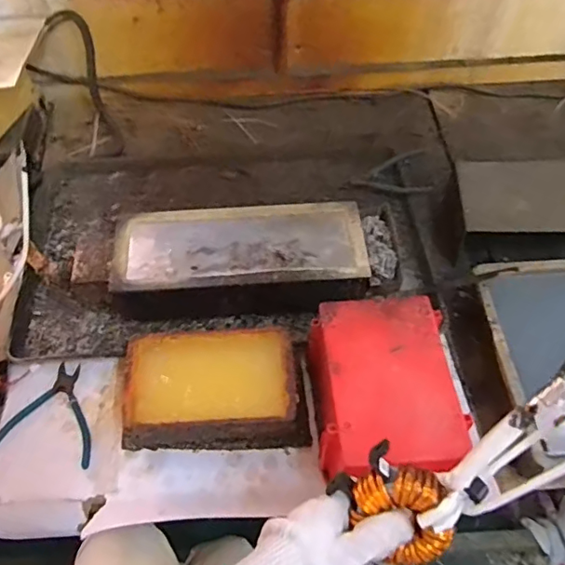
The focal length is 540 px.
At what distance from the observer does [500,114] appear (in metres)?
1.124

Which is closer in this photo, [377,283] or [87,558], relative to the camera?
[87,558]

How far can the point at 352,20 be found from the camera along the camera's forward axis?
1.081m

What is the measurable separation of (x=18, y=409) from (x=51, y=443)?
0.237ft

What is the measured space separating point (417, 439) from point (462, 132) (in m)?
0.739

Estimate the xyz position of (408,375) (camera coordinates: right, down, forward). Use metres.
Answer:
(0.137, 0.105, 0.590)

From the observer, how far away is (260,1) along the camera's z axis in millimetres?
1040

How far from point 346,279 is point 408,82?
599 mm

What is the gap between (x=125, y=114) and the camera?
1116 mm

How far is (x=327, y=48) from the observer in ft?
3.658

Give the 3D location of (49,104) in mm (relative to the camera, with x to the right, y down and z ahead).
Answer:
(-452, -335, 1092)

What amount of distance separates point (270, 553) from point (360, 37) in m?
0.992

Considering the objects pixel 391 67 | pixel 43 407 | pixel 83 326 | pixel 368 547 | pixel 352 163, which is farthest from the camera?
pixel 391 67

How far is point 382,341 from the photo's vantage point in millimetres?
622

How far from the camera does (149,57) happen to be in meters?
1.094

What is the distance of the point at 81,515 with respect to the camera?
1.996 ft

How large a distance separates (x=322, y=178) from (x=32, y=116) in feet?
1.843

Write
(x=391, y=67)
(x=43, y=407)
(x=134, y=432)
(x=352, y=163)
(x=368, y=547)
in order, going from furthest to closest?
1. (x=391, y=67)
2. (x=352, y=163)
3. (x=43, y=407)
4. (x=134, y=432)
5. (x=368, y=547)

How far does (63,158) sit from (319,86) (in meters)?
0.526

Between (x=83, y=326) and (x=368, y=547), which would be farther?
(x=83, y=326)

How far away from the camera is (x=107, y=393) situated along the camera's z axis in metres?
0.703

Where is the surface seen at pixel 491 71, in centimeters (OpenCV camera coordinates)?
(41.9, -41.4, 115.9)

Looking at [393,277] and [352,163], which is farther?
[352,163]
